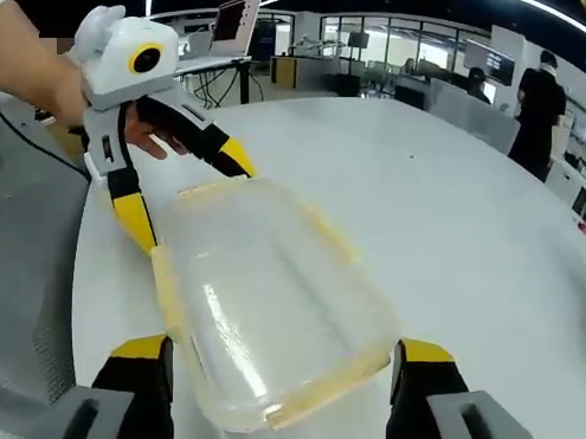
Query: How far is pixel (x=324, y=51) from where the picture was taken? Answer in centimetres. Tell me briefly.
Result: Roughly 448 cm from the viewpoint.
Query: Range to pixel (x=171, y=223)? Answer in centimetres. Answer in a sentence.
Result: I'd say 16 cm.
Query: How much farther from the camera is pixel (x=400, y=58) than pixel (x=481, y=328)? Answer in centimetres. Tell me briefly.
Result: Close to 393 cm.
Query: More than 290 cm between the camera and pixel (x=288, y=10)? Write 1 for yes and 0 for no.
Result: 1
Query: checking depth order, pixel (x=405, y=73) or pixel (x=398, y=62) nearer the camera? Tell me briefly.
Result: Closer: pixel (x=405, y=73)
